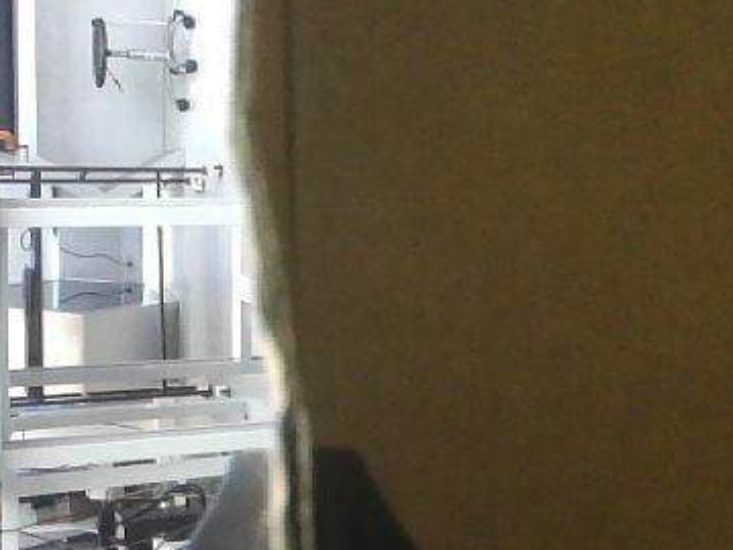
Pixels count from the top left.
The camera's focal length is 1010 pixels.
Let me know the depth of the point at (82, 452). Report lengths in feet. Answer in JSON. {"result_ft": 9.8}
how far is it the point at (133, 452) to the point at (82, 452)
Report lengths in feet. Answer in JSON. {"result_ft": 0.6}
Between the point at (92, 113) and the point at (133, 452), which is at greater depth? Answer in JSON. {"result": "point at (92, 113)"}
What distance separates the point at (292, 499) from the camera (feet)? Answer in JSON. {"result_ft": 0.3}
